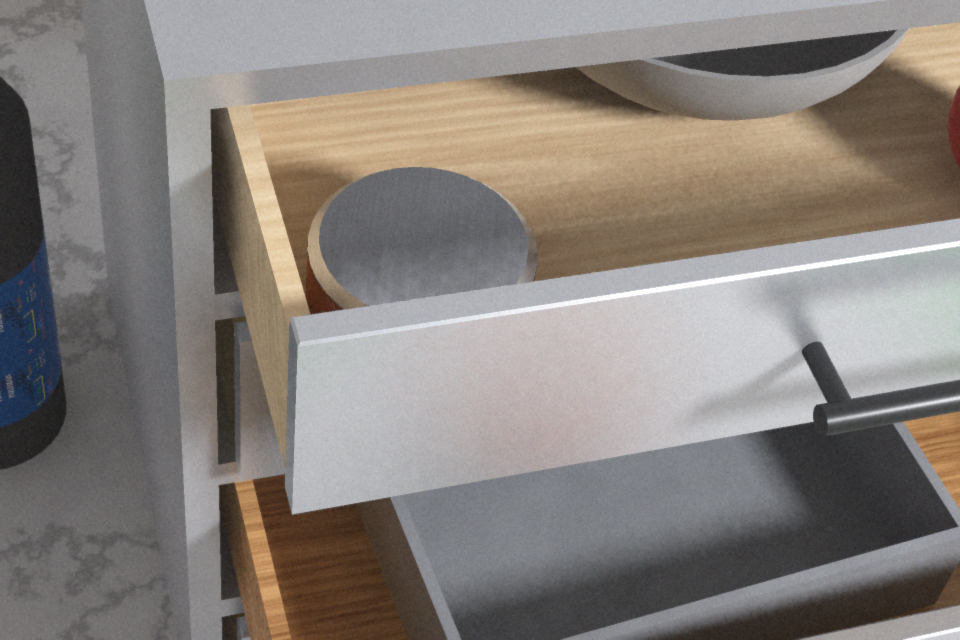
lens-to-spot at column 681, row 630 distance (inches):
30.5
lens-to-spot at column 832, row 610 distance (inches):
32.2
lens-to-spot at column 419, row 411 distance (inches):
22.4
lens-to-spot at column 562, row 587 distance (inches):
33.0
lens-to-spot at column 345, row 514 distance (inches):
33.8
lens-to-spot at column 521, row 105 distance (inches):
29.1
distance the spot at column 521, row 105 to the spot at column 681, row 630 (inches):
9.6
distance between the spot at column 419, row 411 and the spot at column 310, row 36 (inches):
5.3
